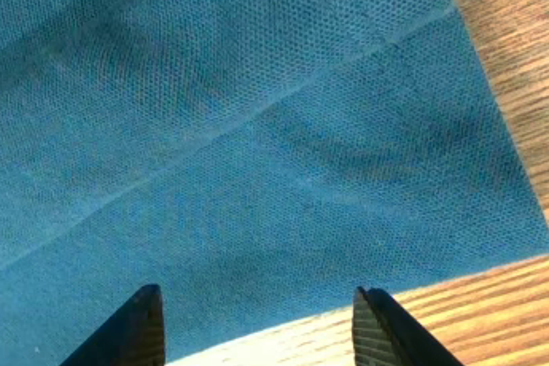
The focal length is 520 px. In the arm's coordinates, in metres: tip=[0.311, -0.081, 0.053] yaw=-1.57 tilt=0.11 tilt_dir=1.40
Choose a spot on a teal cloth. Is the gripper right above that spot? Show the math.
Teal cloth: pixel (124, 75)
Going straight down, the gripper lands at: (293, 161)
Offset right in the image ≈ -0.045 m
Offset up in the image ≈ 0.026 m
Image right, in the arm's axes = (cos(yaw), sin(yaw)) = (cos(-1.57), sin(-1.57)) = (0.001, -1.000)
Image up, in the arm's axes = (-sin(yaw), cos(yaw)) = (1.000, 0.001)
Move = offset right · image right + offset up · image up = -0.045 · (0.001, -1.000) + 0.026 · (1.000, 0.001) = (0.026, 0.045) m
Target = tip + move = (0.311, -0.081) + (0.026, 0.045) = (0.337, -0.036) m
Distance to move = √(0.026² + 0.045²) = 0.052 m
Lined up (within 0.02 m)? 0.052 ≥ 0.02, so no
